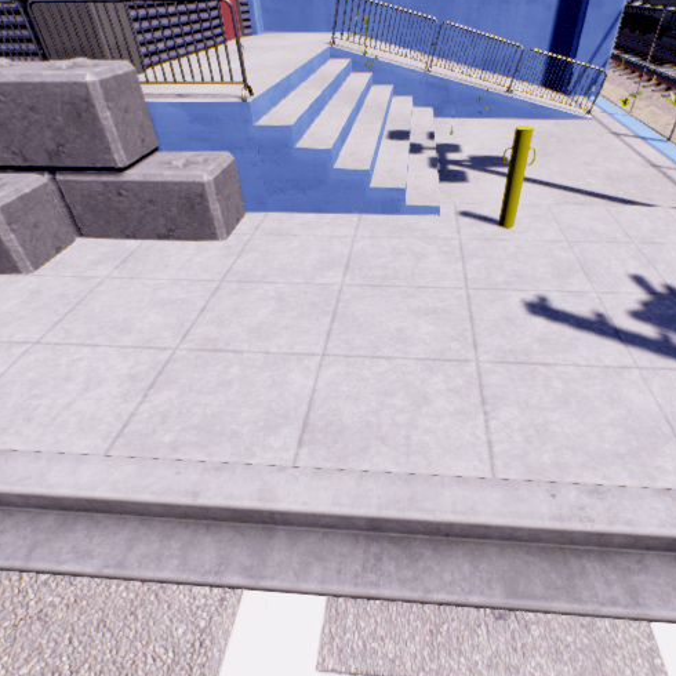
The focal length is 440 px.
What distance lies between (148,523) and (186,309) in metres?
2.37

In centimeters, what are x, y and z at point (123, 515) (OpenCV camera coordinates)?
(-146, 123, 305)

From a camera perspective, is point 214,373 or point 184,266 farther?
point 184,266

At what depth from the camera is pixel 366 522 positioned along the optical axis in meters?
2.73

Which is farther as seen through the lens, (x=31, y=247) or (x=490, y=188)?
(x=490, y=188)

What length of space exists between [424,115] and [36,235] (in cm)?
868

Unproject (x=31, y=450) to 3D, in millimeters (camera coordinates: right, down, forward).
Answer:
(-2220, 838, 3349)

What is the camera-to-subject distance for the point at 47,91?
532 centimetres

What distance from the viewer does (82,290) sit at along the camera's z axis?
5227 millimetres

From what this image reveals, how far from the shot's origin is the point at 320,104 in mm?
7842

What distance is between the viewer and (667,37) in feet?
80.1

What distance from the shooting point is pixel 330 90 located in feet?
28.4

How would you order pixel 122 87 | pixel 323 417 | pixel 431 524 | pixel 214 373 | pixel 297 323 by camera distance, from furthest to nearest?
pixel 122 87 → pixel 297 323 → pixel 214 373 → pixel 323 417 → pixel 431 524

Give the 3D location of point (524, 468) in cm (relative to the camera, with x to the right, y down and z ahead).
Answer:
(129, 90, 287)

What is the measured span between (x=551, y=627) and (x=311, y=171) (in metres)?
5.85

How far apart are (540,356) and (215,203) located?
168 inches

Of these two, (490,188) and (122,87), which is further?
(490,188)

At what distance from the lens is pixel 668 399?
10.8 ft

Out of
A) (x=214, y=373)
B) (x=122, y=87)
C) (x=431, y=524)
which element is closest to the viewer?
(x=431, y=524)

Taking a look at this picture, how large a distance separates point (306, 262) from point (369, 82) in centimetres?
717

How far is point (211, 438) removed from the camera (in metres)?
3.31

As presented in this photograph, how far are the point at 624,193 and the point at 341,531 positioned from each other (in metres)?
7.24

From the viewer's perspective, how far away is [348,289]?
493 cm
